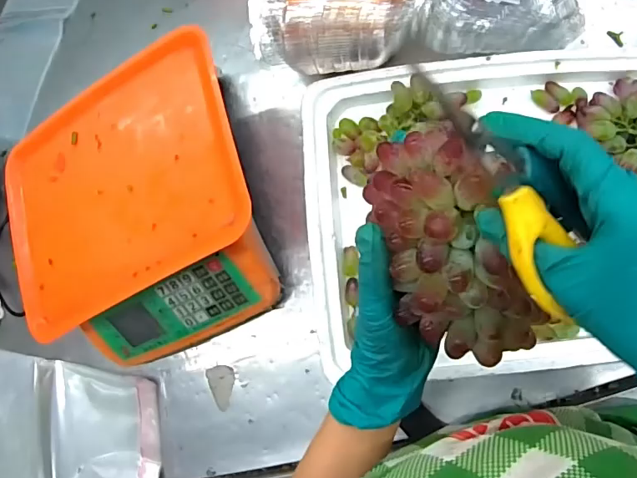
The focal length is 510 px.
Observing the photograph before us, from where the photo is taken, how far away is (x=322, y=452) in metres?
0.33

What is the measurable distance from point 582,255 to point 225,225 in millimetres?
317

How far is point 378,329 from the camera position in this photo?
0.29m

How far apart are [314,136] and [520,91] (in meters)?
0.21

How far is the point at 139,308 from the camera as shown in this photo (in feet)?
1.68

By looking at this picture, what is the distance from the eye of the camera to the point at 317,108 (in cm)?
49.7

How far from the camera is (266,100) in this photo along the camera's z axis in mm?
577

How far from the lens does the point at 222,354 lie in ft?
1.84

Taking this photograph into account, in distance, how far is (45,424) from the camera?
60.3cm

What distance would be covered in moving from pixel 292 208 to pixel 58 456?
1.533ft

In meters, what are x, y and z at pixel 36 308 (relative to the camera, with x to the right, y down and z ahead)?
(-0.319, 0.064, 0.506)

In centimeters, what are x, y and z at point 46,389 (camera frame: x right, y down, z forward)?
(-38.4, 18.5, 61.0)

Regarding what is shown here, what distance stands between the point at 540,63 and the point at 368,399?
1.142 feet

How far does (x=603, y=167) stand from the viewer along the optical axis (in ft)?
0.56

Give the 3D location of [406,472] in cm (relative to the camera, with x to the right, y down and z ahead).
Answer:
(4.0, 11.4, 23.1)

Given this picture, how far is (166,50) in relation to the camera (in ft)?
1.59

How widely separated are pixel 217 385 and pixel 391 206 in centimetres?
37.8
